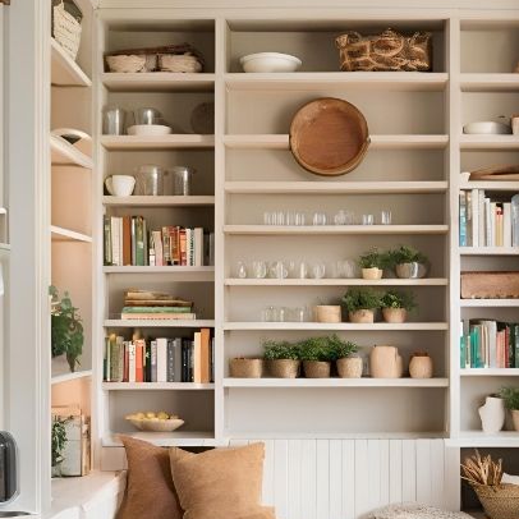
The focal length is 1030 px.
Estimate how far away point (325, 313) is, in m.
4.770
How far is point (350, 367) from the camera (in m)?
4.734
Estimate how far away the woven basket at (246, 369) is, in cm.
474.2
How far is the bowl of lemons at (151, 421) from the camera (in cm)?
477.7
